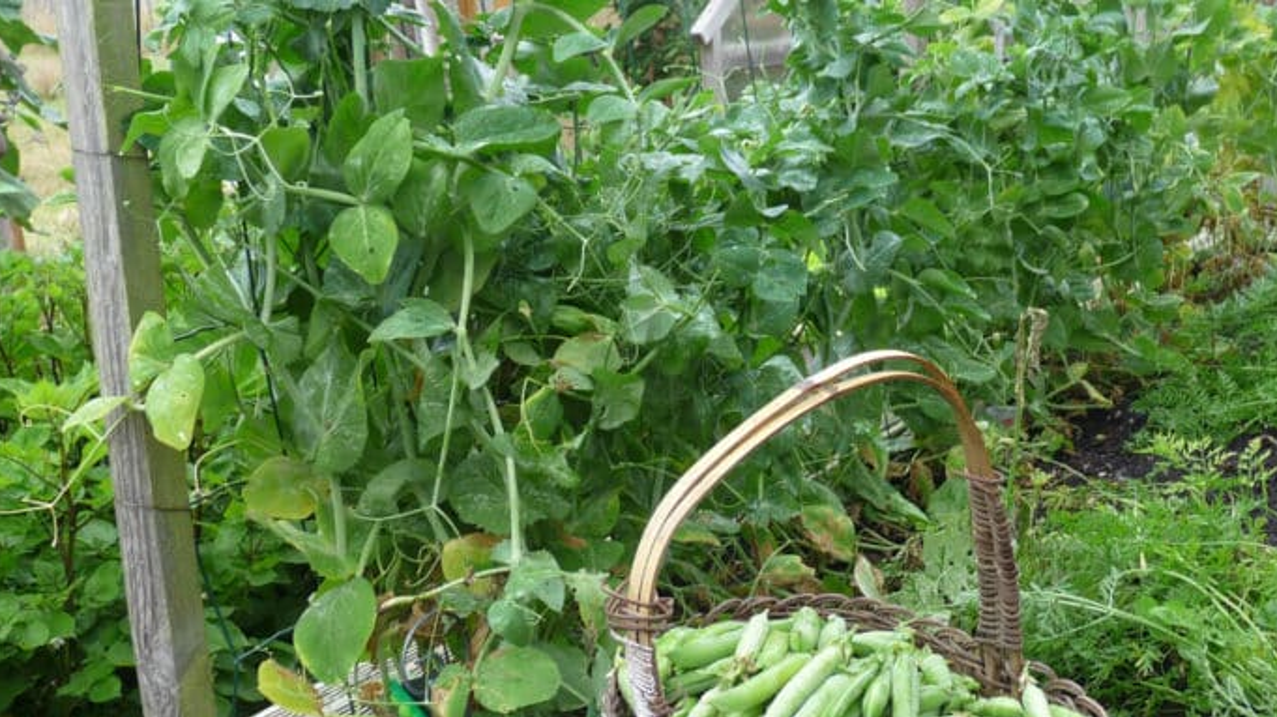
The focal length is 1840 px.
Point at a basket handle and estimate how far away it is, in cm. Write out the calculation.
Location: (734, 450)
Endpoints: (611, 618), (991, 461)
Apparent size = sqrt((991 - 611)**2 + (618 - 461)**2) = 411 px
Real size ~ 25.9 cm
Depth = focal length * real size / apparent size = 1840 * 25.9 / 411 = 116.0 cm
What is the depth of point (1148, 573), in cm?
160.9
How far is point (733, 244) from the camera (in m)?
1.35
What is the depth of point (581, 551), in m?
1.37
